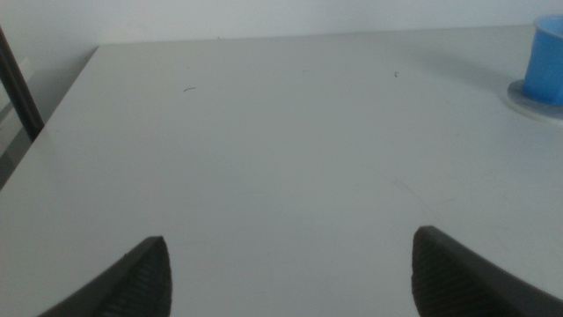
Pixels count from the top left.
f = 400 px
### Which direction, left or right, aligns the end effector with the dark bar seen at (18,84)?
Left, that's it.

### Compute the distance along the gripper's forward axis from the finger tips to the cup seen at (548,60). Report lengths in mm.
315mm from the fingertips.

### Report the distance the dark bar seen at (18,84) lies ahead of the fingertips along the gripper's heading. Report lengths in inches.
Roughly 12.7in ahead of the tips.

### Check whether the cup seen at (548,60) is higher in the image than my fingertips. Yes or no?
Yes.

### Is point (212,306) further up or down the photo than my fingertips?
In the photo, point (212,306) appears further down.

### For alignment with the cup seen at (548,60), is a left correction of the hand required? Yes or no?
No.

